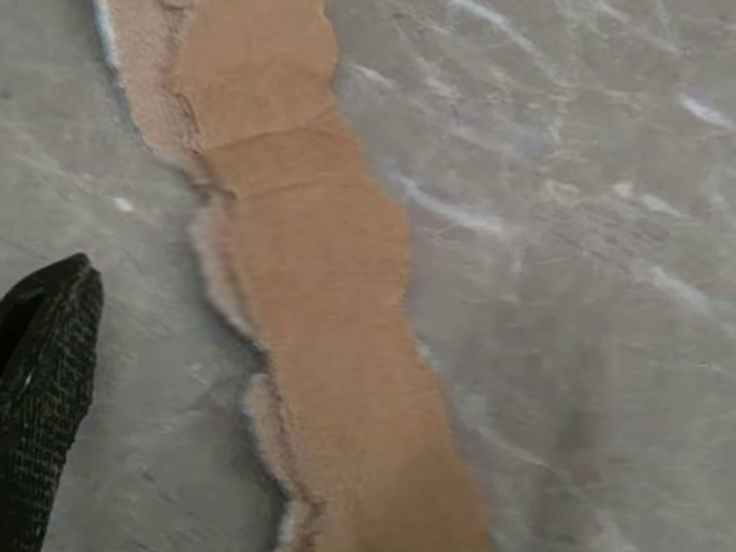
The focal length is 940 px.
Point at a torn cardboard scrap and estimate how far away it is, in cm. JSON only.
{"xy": [296, 275], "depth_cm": 13.1}
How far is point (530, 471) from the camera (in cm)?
13.2
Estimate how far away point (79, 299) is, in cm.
11.1
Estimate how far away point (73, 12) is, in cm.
14.3
